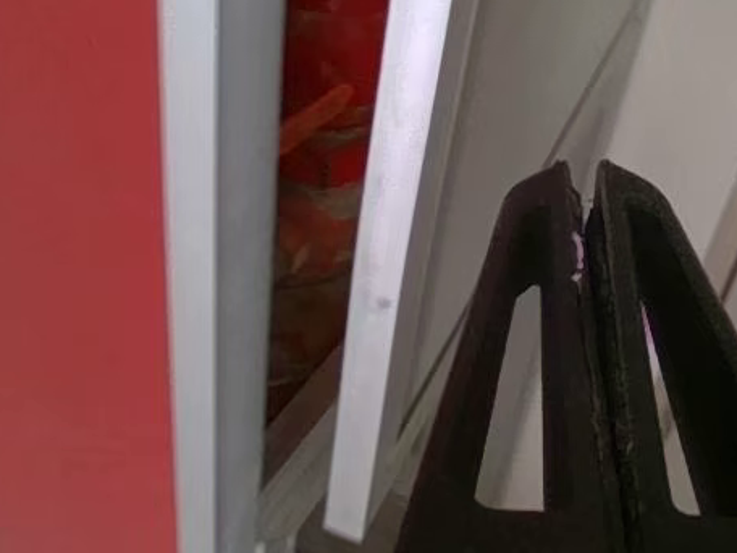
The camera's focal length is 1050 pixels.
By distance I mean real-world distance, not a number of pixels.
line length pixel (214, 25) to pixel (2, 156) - 13 centimeters.
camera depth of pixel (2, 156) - 41 centimeters.
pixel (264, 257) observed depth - 42 centimeters.
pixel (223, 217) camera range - 38 centimeters.
